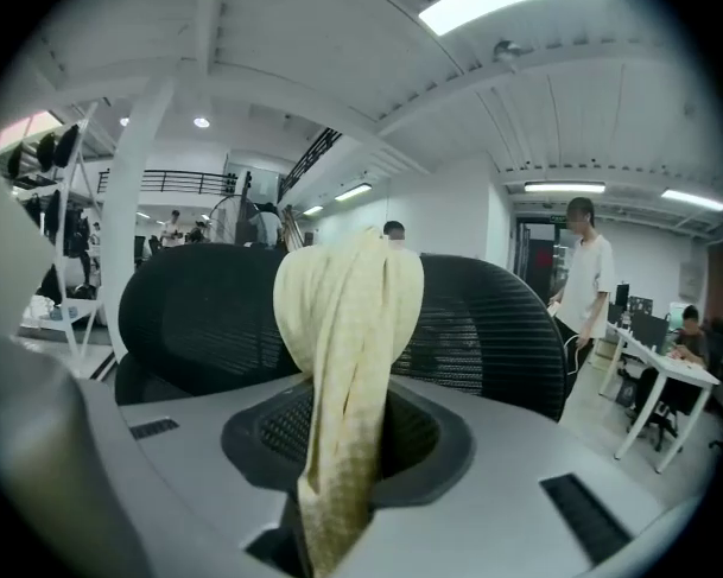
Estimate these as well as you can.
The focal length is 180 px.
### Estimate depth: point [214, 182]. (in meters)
4.607 meters

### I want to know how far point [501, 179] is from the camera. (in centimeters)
231.7 centimeters

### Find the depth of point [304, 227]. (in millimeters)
5441 millimeters

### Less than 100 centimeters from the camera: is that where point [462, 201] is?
no

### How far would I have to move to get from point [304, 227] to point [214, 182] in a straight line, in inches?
150.5 inches

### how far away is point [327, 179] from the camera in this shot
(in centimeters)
333.4 centimeters

